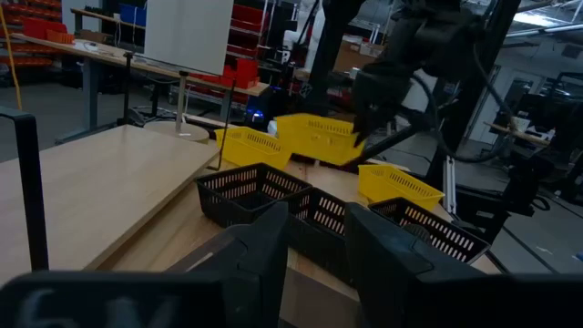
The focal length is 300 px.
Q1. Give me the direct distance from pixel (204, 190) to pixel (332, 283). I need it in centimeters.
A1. 21.0 centimeters.

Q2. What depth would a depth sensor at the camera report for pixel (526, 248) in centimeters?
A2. 230.8 centimeters.

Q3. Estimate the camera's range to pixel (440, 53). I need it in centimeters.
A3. 37.4 centimeters.

